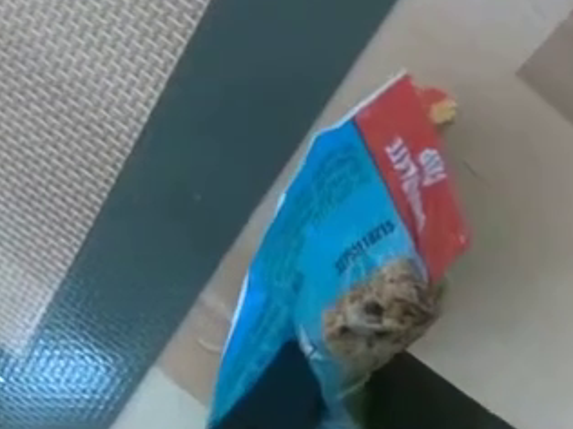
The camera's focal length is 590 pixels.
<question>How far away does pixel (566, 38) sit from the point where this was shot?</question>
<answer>9.5cm.</answer>
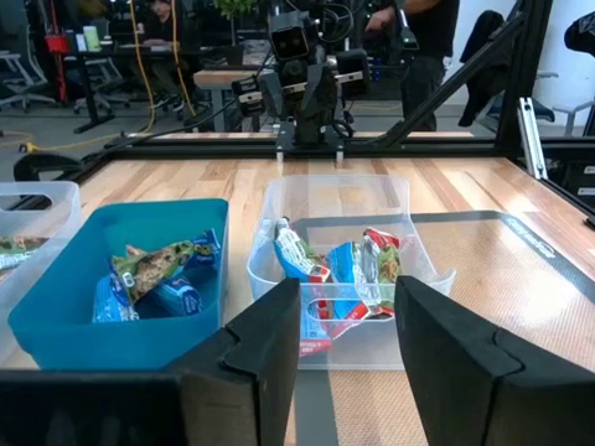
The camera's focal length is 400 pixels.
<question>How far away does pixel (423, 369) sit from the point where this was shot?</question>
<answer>8.4cm.</answer>
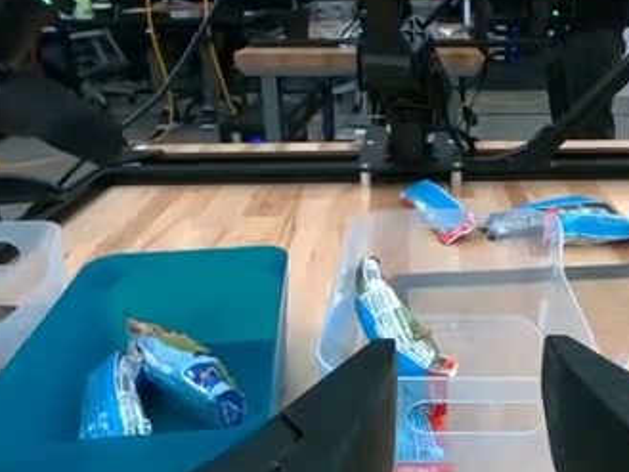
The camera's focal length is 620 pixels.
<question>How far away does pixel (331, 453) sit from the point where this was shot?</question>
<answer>6.5cm.</answer>
